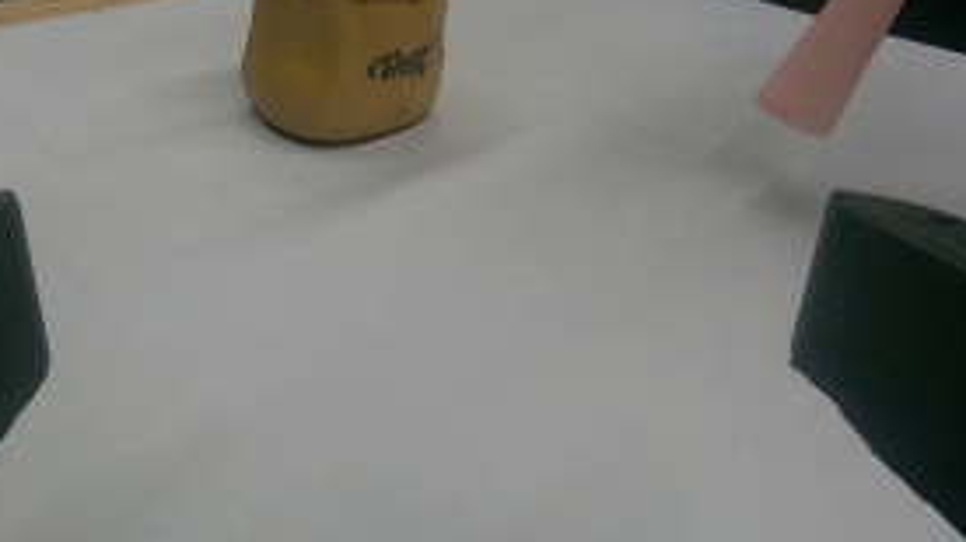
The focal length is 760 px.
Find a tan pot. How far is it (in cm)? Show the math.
Position in the image: (341, 61)
Endpoints: (252, 12), (443, 34)
Size in pixels = sqrt((443 - 252)^2 + (34 - 12)^2) = 192 px
Physical size: about 7.6 cm
Depth = focal length * physical size / size in pixels = 760 * 7.6 / 192 = 30.1 cm
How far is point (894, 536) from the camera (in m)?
0.173
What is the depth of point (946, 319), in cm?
7.2
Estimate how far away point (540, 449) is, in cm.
18.6
